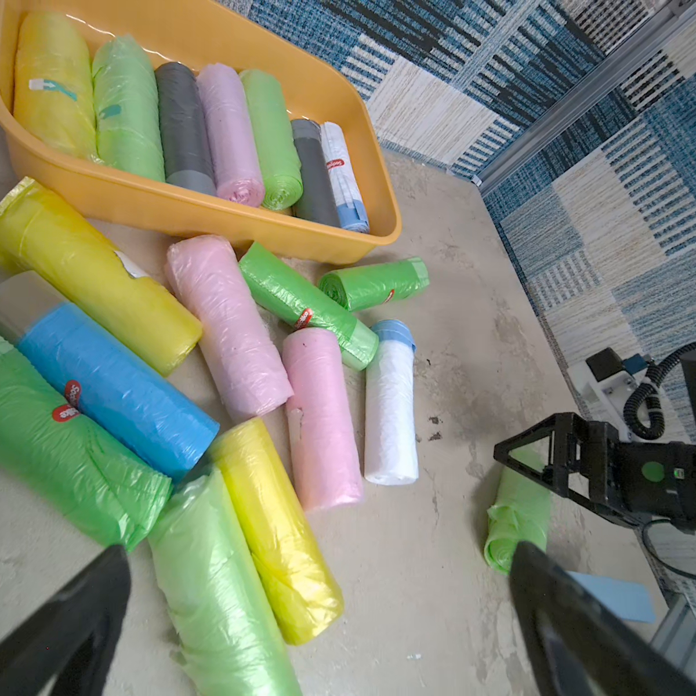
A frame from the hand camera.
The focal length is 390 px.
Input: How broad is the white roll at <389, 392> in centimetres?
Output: 4.2 centimeters
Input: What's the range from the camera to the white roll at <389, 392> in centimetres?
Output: 35.4 centimeters
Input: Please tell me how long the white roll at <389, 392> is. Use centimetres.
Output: 14.5 centimeters
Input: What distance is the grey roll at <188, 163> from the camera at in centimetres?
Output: 31.5 centimeters
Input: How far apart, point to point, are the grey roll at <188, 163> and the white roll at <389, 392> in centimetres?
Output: 24.9 centimeters
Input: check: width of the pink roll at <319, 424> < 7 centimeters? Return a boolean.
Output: true
